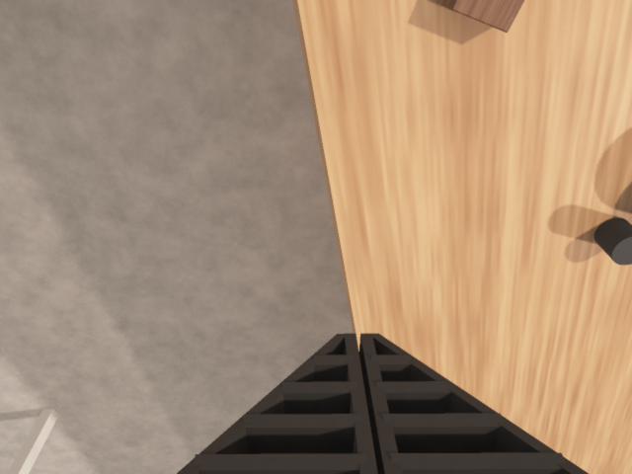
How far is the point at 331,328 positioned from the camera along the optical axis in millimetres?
1153

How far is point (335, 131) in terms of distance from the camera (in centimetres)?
22.2

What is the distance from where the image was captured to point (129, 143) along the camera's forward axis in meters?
0.88

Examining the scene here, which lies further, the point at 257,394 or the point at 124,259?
the point at 257,394

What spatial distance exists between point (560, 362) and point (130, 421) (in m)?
1.33

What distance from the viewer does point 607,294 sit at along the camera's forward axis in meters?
0.28

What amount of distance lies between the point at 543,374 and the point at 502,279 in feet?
0.32

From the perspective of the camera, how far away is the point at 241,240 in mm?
1003

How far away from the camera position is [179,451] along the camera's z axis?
56.47 inches

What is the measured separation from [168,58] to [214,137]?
157 mm

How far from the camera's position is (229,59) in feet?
2.61

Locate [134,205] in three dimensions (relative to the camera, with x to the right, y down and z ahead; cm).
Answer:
(-37.5, -6.4, 95.2)

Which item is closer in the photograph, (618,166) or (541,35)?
(541,35)

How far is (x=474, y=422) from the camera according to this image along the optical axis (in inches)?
3.19

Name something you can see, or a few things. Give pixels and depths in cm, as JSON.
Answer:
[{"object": "cap", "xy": [615, 240], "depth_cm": 24.0}]

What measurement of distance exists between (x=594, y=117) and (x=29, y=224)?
41.59 inches

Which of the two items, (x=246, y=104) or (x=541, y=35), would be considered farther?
(x=246, y=104)

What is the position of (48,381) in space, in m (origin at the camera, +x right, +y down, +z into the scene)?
(-0.724, 0.392, 1.245)
